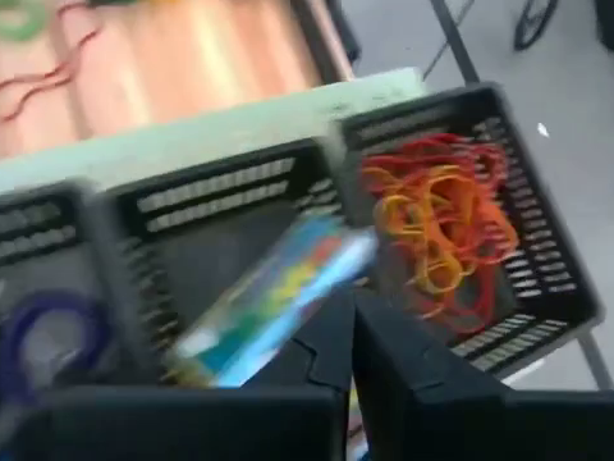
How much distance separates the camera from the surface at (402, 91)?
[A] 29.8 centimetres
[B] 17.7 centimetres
[A] 29.8 centimetres
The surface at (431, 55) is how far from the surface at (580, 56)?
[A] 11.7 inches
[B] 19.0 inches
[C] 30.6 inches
[C] 30.6 inches
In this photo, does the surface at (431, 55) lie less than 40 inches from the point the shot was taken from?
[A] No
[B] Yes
[A] No
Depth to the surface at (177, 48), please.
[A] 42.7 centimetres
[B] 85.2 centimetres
[A] 42.7 centimetres
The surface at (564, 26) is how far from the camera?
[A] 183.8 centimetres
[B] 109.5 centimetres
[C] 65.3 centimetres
[A] 183.8 centimetres
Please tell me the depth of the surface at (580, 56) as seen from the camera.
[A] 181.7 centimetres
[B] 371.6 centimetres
[A] 181.7 centimetres
